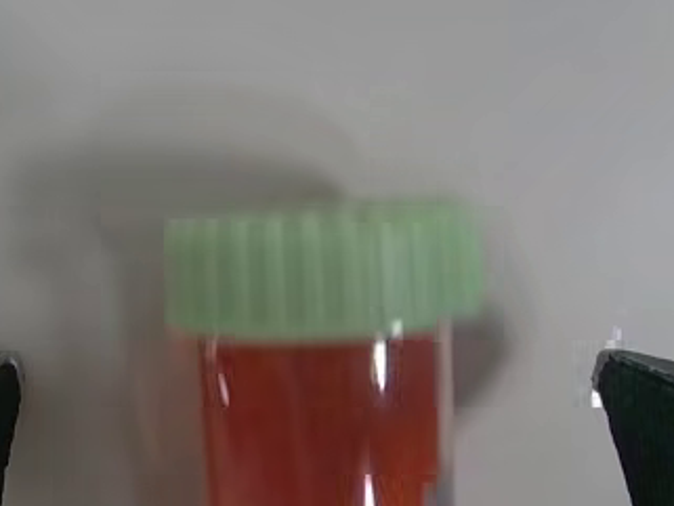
(1) Is point <211, 156> or point <236, 234> the nearer one?
Solution: Point <236, 234>
(2) Is point <446, 99> or point <307, 496> the nearer one?
Solution: Point <307, 496>
(3) Work out how far point <211, 156> is from point <9, 232>.
Solution: About 2.7 centimetres
(4) Report the depth value at point <364, 492>.
Solution: About 8.9 centimetres
(5) What depth does the camera see point <9, 232> at?
Solution: About 9.8 centimetres
(6) depth from camera for point <232, 213>
Solution: About 10.6 centimetres
